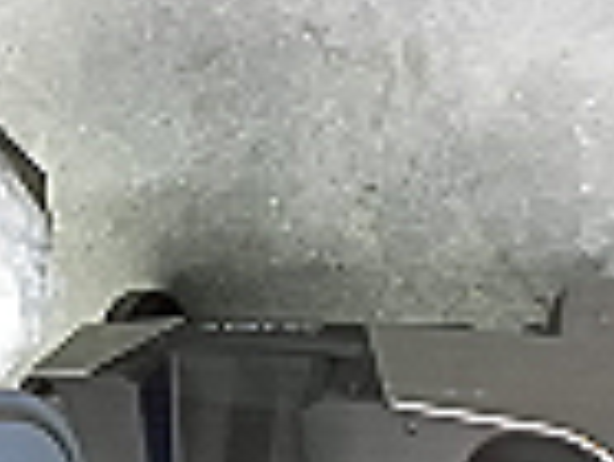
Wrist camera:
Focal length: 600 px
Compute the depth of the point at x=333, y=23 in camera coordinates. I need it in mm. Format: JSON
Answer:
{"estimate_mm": 660}
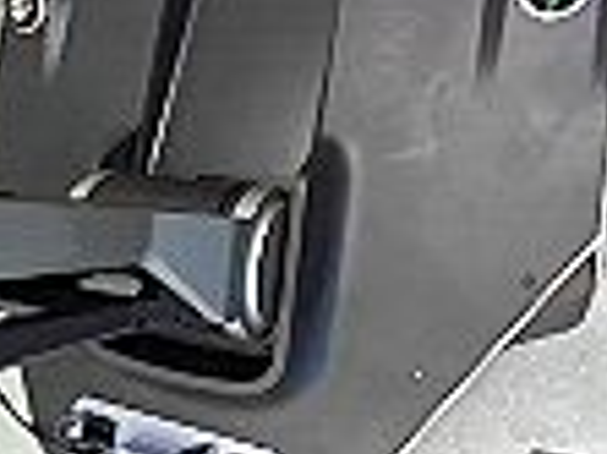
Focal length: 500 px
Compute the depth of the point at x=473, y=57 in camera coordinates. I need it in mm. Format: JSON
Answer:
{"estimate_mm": 405}
